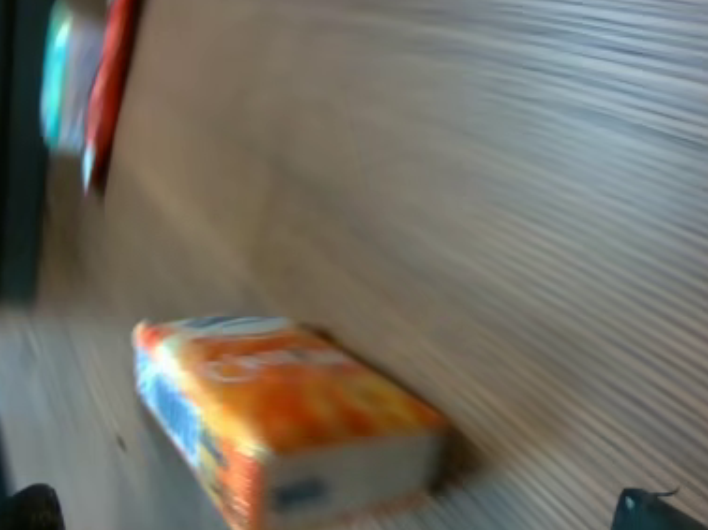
Query: Follow the gripper's pointing line: does it get within 20 mm of the box at [308, 441]? Write 1 for yes and 0 for no.
Result: 1
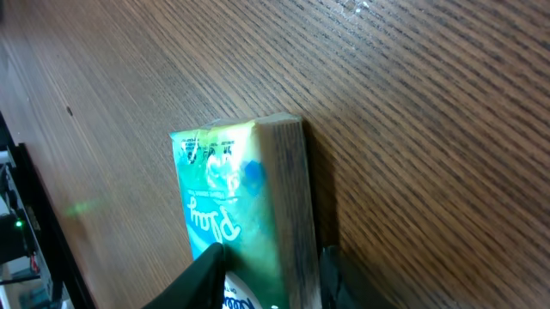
Query: Follow the gripper's pointing line: does it get within 26 mm of the teal tissue pack at [239, 158]? Write 1 for yes and 0 for no.
Result: 0
